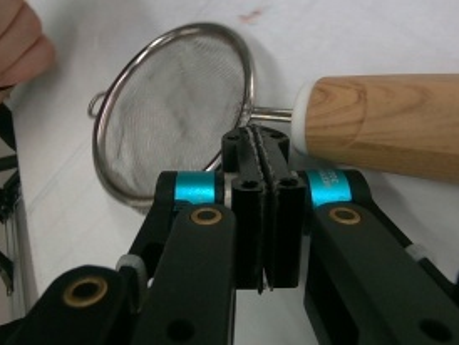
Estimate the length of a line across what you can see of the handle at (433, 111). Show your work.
Real size ~ 2.2 cm
Edges: (433, 76), (433, 178)
Apparent size = 178 - 76 = 102 px
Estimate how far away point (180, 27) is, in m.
0.150
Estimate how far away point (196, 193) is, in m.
0.080
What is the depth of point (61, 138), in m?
0.191
